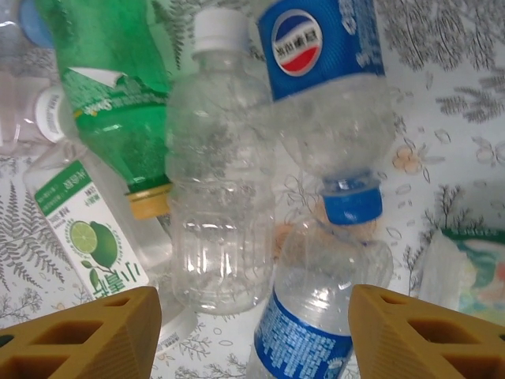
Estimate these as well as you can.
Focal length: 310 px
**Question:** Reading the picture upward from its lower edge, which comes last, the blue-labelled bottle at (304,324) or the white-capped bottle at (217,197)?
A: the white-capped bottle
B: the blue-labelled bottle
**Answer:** A

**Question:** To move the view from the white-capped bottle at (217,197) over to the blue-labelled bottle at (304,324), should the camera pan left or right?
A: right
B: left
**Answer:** A

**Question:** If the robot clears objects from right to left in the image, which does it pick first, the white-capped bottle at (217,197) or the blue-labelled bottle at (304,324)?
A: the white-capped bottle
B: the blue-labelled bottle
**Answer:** B

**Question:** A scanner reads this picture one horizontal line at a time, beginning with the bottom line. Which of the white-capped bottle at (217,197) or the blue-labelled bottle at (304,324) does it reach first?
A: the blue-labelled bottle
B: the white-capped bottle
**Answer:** A

